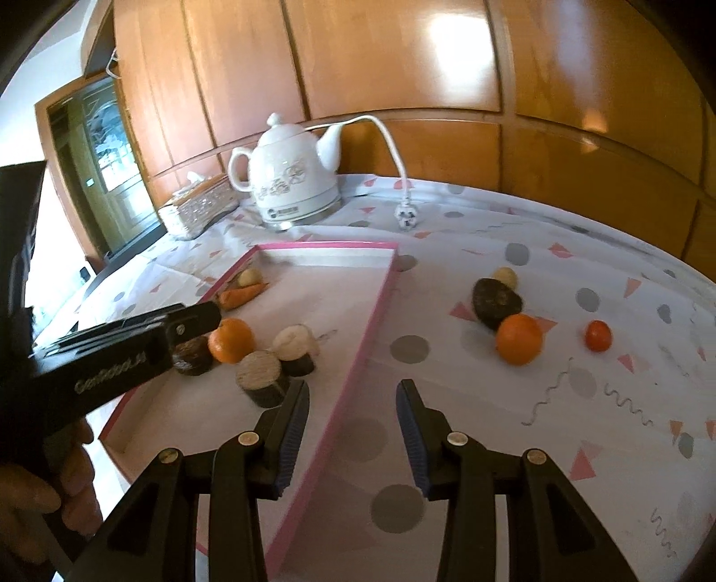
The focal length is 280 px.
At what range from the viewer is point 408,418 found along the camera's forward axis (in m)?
0.10

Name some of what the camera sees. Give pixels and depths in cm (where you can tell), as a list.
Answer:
- dark avocado-like fruit (495, 302): 20.8 cm
- shallow pink-rimmed white box (381, 291): 22.1 cm
- small tomato (598, 335)

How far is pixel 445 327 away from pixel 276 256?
224 mm

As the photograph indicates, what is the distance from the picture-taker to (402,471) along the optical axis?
0.14 meters

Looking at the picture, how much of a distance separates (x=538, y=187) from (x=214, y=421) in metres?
0.52

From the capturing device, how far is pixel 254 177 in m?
0.40

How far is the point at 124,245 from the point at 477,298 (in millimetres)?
4178

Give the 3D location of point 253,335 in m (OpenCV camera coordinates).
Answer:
(-0.094, 0.023, 0.251)

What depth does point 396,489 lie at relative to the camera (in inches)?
5.41

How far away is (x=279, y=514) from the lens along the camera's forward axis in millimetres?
130

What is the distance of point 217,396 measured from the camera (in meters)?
0.20

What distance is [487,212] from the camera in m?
0.37

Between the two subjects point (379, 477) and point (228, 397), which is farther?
point (228, 397)

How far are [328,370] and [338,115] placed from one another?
0.48 m

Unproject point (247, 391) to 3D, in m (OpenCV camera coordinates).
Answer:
(-0.073, 0.055, 0.176)

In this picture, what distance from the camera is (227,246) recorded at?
43.5 cm

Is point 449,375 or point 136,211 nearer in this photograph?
point 449,375

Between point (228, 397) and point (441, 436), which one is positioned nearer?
point (441, 436)
